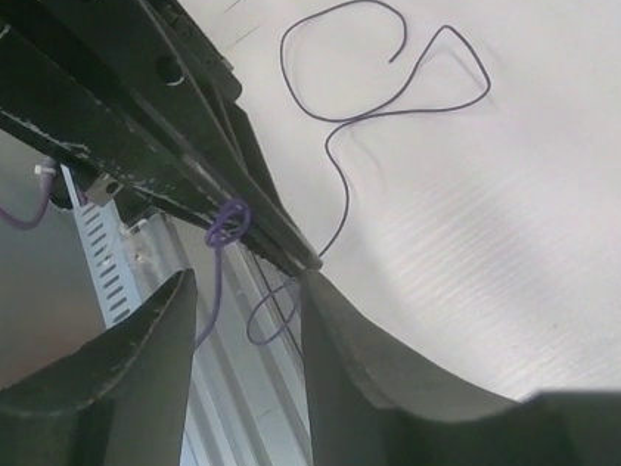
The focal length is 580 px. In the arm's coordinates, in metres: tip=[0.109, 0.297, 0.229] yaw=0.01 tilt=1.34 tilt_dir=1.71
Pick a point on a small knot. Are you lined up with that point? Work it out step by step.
Small knot: pixel (233, 221)
Going straight down, the gripper lands at: (432, 394)
Offset right in the image ≈ -0.015 m
Offset up in the image ≈ 0.031 m
Image right, in the arm's axes = (cos(yaw), sin(yaw)) = (cos(0.01), sin(0.01)) = (1.000, 0.010)
Image up, in the arm's axes = (-sin(yaw), cos(yaw)) = (-0.010, 1.000)
Move = offset right × image right + offset up × image up = -0.015 × (1.000, 0.010) + 0.031 × (-0.010, 1.000) = (-0.015, 0.031) m
Goal = tip + move = (0.109, 0.297) + (-0.015, 0.031) = (0.094, 0.328) m
Distance to move = √((-0.015)² + 0.031²) = 0.034 m
Lined up (within 0.02 m)? 0.034 ≥ 0.02, so no
